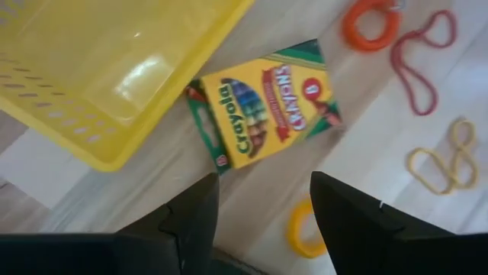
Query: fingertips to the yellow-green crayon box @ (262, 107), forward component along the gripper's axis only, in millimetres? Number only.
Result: 80
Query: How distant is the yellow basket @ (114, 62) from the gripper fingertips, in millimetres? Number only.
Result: 130
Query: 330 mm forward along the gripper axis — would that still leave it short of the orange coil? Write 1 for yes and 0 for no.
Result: 0
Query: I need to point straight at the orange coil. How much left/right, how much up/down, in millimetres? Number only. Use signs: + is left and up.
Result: [-101, 79]
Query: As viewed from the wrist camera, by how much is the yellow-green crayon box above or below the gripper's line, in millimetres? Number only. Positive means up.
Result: 16
